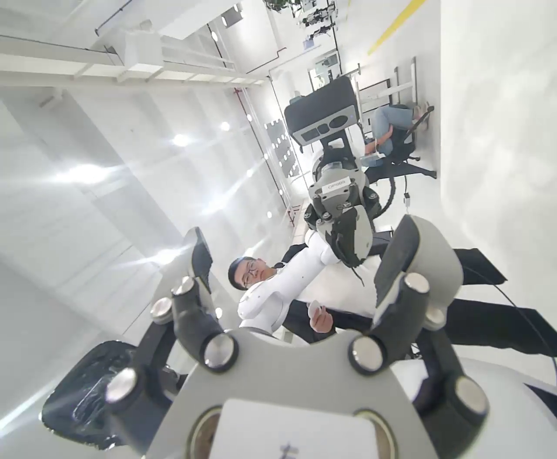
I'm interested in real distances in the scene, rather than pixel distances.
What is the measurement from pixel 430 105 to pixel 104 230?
5.698 metres

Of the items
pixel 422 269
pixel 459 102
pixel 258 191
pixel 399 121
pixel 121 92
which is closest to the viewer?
pixel 422 269

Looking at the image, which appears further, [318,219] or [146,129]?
[146,129]

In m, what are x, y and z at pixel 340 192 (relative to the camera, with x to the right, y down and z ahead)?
(0.052, -0.026, 0.221)

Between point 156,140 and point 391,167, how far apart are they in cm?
509.9

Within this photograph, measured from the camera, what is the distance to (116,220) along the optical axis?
4.001 meters

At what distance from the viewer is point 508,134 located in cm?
26.7

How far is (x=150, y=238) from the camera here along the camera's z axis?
172.36 inches

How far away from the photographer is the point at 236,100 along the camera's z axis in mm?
6665

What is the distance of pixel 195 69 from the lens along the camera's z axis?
5026 millimetres

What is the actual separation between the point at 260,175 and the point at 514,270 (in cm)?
689.8

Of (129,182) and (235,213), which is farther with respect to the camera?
(235,213)

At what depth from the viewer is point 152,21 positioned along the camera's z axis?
3949mm

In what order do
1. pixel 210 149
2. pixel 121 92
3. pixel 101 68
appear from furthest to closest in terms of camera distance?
pixel 210 149 → pixel 121 92 → pixel 101 68

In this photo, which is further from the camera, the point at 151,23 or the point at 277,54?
the point at 277,54

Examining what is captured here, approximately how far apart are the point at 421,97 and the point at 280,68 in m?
5.754

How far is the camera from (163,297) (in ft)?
0.267

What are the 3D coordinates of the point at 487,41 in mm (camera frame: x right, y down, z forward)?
(271, -245, 271)

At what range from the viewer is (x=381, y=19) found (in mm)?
2856

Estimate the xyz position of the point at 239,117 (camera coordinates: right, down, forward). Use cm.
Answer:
(-190.8, -337.0, 664.4)

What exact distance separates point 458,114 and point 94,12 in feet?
20.103

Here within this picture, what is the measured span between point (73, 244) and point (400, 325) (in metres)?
5.357

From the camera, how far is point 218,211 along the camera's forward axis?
539.6cm
